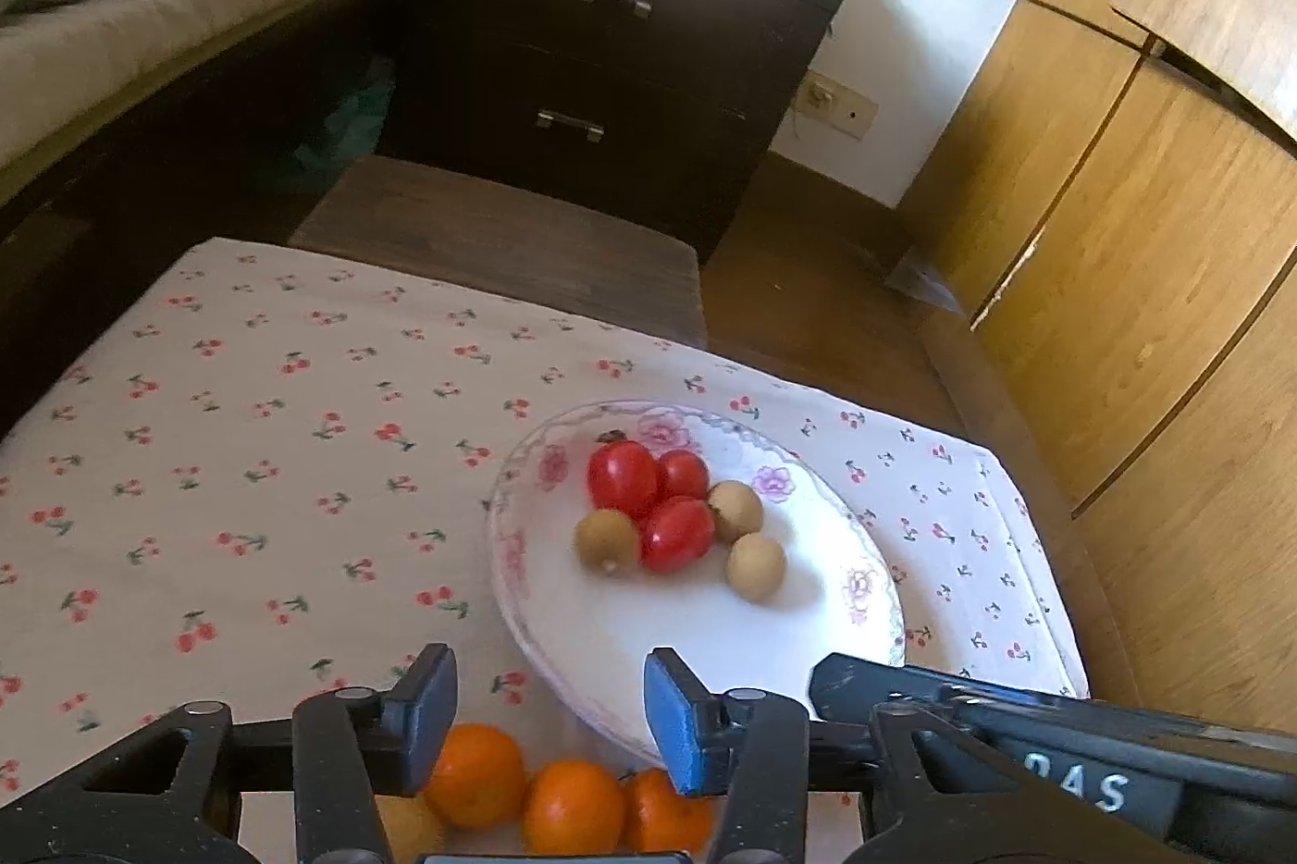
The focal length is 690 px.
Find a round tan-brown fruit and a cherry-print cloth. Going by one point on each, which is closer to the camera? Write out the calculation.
Round tan-brown fruit: at (734, 501), depth ≈ 29.6 cm
Cherry-print cloth: at (240, 506), depth ≈ 25.2 cm
Compare the depths: 25.2 < 29.6
Answer: cherry-print cloth
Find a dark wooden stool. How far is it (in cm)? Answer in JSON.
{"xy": [389, 214], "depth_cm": 42.6}
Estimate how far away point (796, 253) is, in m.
1.186
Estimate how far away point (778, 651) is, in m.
0.278
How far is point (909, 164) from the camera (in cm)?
117.0
